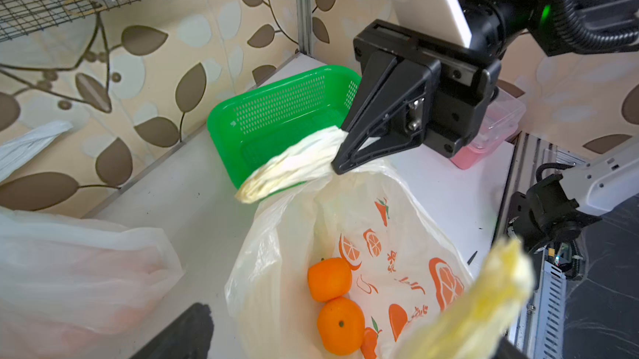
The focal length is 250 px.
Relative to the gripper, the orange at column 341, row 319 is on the right.
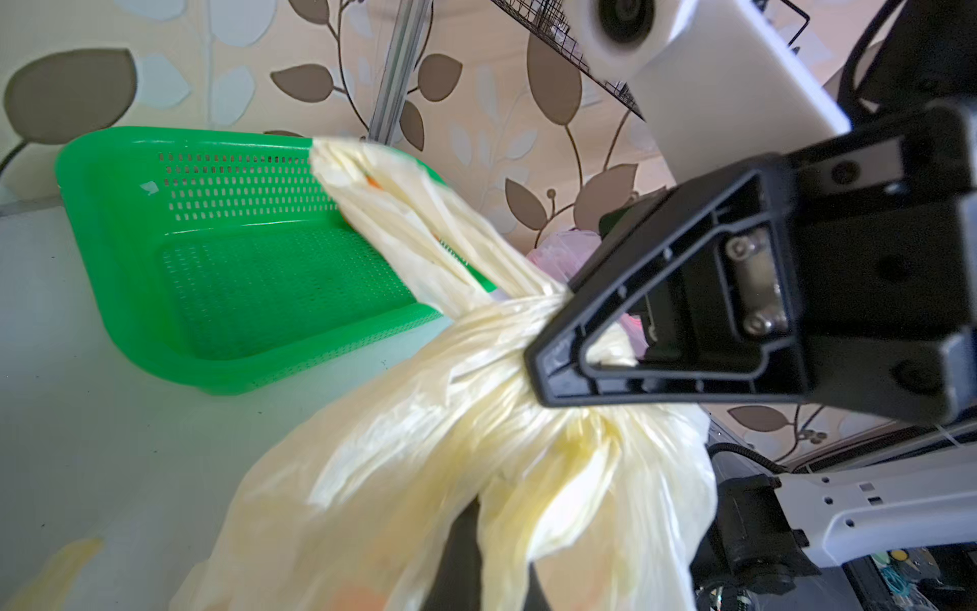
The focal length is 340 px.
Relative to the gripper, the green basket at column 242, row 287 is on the left.
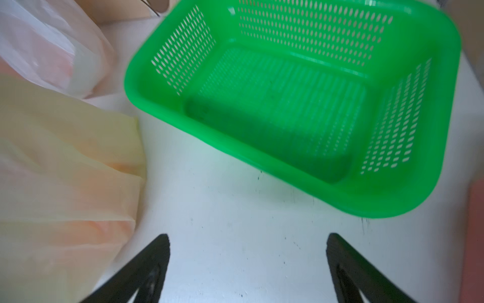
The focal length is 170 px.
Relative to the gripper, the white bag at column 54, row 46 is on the left.
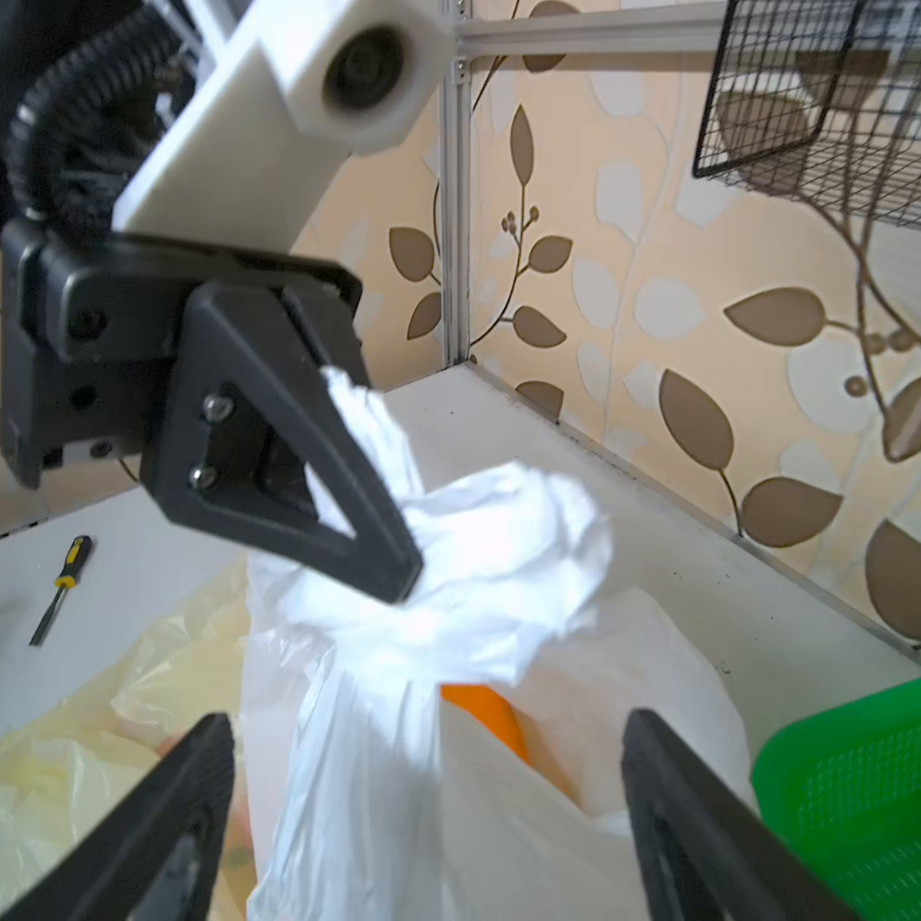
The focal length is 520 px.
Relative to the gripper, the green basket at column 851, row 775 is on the right.
